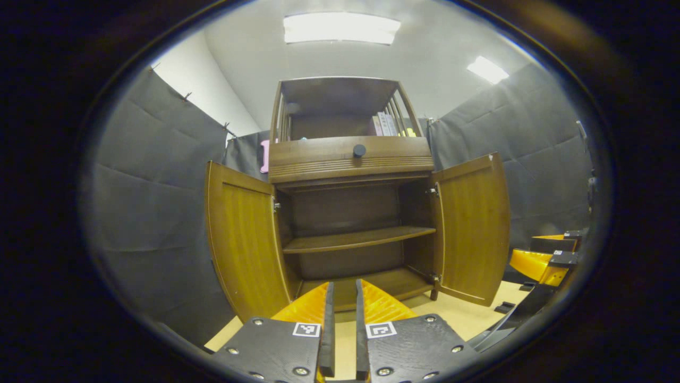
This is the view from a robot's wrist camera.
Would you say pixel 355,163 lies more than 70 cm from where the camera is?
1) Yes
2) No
2)
